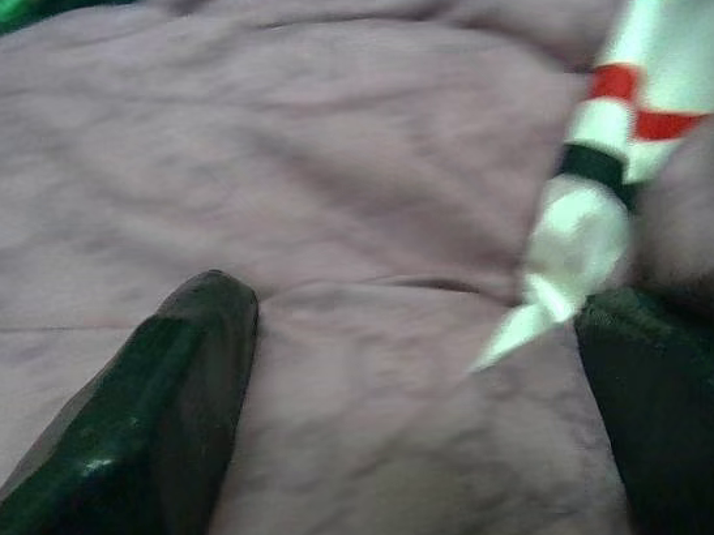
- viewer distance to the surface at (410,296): 0.100 m.
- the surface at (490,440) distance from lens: 0.079 m.
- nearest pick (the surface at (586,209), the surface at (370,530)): The surface at (370,530).
